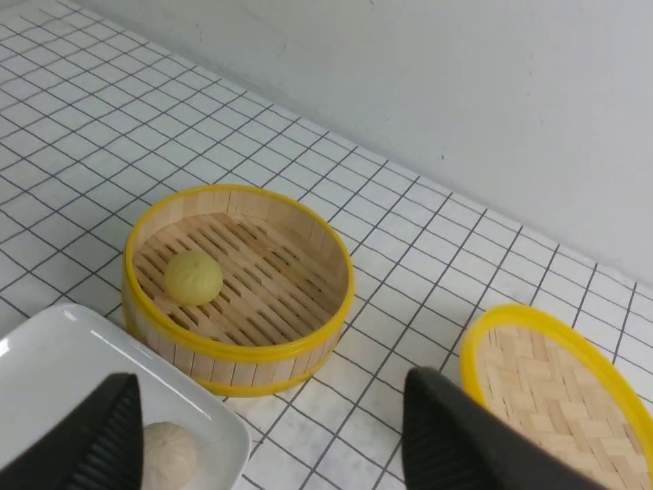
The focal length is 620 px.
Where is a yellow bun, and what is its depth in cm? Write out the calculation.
Location: (192, 274)
Opposite edges: (164, 278), (222, 278)
Span in pixels = 222 - 164 = 58 px
Actual span ≈ 5.4 cm
Depth = focal length * actual span / span in pixels = 620 * 5.4 / 58 = 57.7 cm
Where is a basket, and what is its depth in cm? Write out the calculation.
Location: (249, 342)
Opposite edges: (142, 216), (330, 350)
Span in pixels = sqrt((330 - 142)^2 + (350 - 216)^2) = 231 px
Actual span ≈ 22.4 cm
Depth = focal length * actual span / span in pixels = 620 * 22.4 / 231 = 60.1 cm
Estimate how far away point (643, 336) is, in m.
0.679
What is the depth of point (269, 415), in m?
0.544
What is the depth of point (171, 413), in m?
0.524
